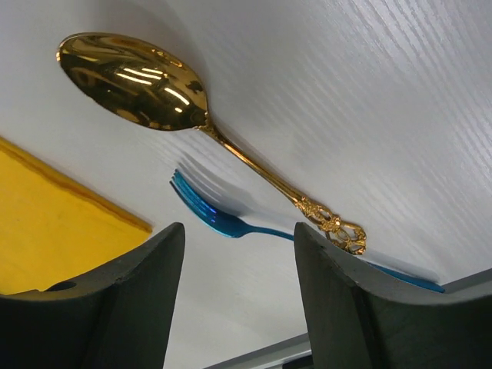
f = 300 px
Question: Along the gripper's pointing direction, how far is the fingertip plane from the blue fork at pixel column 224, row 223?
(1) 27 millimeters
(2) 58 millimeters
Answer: 1

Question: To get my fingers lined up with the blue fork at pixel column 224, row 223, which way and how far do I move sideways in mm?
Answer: Left by 10 millimeters

